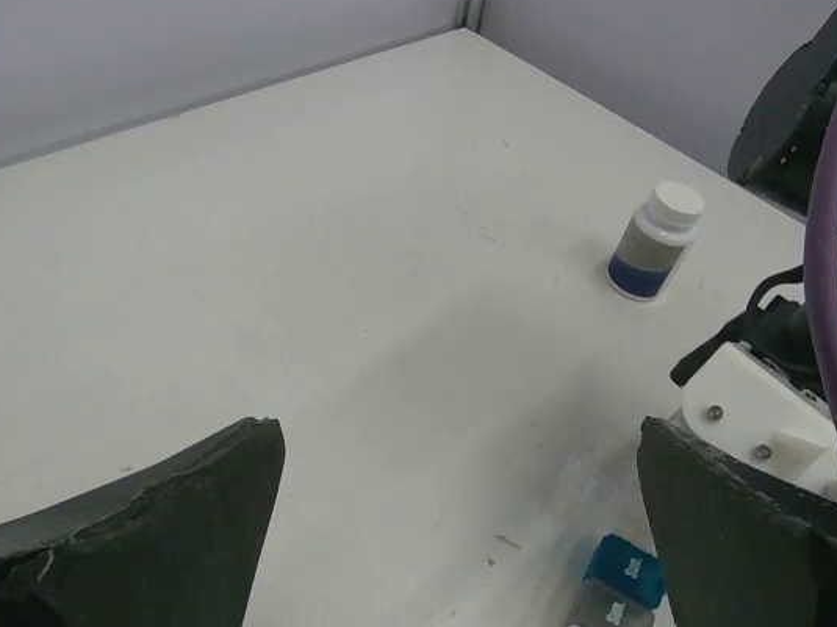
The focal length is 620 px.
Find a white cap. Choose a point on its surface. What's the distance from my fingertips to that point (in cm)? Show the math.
Where the fingertips would meet: at (456, 432), depth: about 14.9 cm
White cap: at (676, 207), depth: about 43.9 cm
Ahead = object depth - fingertip depth = 43.9 - 14.9 = 29.0 cm
Right of the fingertips: about 15.8 cm
Down from the fingertips: about -12.6 cm
Straight-line distance = sqrt(ahead^2 + right^2 + down^2) = sqrt(29.0^2 + 15.8^2 + (-12.6)^2) = 35.3 cm
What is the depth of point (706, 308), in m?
0.505
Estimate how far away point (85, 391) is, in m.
0.360
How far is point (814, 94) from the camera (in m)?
0.197
